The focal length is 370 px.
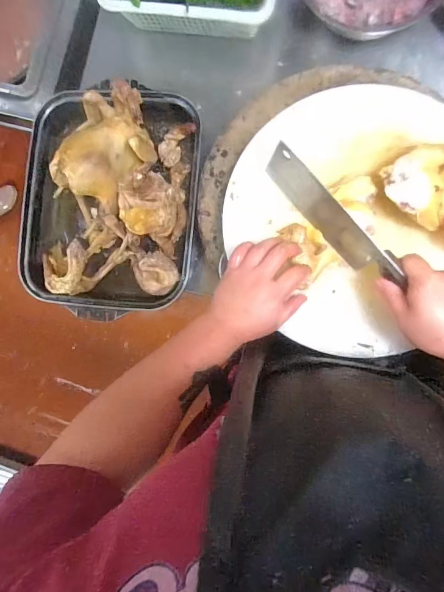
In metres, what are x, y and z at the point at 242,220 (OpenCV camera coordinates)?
(0.029, -0.107, 0.521)

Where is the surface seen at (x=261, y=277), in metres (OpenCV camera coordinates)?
(0.047, -0.022, 0.443)

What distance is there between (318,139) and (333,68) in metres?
0.146

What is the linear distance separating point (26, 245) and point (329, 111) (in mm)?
523

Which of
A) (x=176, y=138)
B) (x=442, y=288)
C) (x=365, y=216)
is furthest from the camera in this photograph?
(x=176, y=138)

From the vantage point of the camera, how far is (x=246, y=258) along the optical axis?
0.461m

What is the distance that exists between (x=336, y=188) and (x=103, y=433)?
0.414 meters

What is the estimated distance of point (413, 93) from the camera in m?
0.517

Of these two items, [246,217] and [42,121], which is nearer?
[246,217]

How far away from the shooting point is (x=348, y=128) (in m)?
0.512

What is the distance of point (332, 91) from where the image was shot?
1.707 ft

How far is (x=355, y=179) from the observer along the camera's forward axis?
1.625ft

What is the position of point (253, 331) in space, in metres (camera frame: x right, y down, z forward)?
(0.038, 0.043, 0.447)

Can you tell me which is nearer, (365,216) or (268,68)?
(365,216)

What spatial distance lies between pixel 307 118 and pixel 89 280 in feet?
1.403

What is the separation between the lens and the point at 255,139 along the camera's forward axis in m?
0.521

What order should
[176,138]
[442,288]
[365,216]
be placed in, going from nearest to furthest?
1. [442,288]
2. [365,216]
3. [176,138]

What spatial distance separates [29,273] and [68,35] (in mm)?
503

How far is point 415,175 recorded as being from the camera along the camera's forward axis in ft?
1.477

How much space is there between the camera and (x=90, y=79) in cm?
72.3

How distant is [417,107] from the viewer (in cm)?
51.1

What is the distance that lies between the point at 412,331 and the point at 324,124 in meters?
0.306

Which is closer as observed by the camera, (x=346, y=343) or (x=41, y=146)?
(x=346, y=343)
